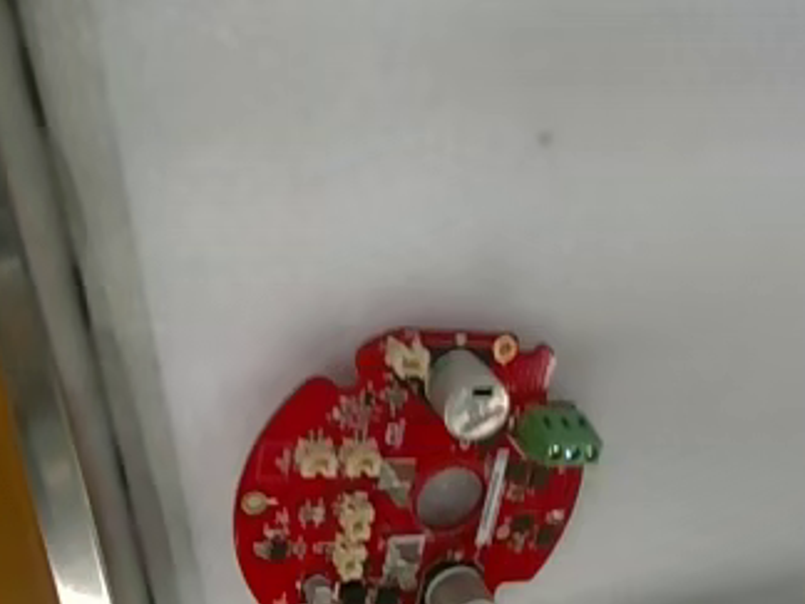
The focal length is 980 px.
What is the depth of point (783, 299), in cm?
25.6
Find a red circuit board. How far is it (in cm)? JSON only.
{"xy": [331, 488], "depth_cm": 23.3}
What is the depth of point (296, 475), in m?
0.230
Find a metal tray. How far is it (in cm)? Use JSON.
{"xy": [110, 510], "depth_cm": 22.4}
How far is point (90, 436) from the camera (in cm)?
21.7
